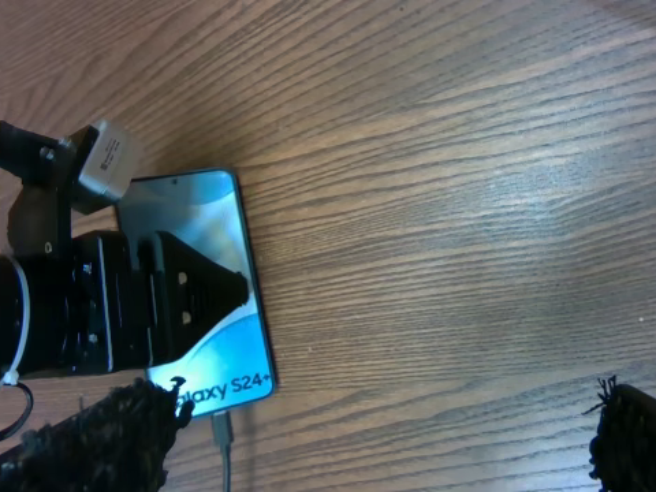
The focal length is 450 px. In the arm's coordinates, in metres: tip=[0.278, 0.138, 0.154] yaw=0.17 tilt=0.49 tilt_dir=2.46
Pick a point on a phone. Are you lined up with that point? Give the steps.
Phone: pixel (186, 204)
Where the gripper would land: (488, 287)
Gap right in the image ≈ -0.193 m
Gap up in the image ≈ 0.047 m
Image right, in the arm's axes = (cos(yaw), sin(yaw)) = (cos(0.17), sin(0.17)) = (0.986, 0.169)
Image up, in the arm's axes = (-sin(yaw), cos(yaw)) = (-0.169, 0.986)
Move = gap right · image right + gap up · image up = -0.193 · (0.986, 0.169) + 0.047 · (-0.169, 0.986) = (-0.198, 0.014) m
Target = tip + move = (0.278, 0.138) + (-0.198, 0.014) = (0.080, 0.152) m
Distance to move = √((-0.198)² + 0.014²) = 0.198 m
Lined up (within 0.02 m)? 0.198 ≥ 0.02, so no
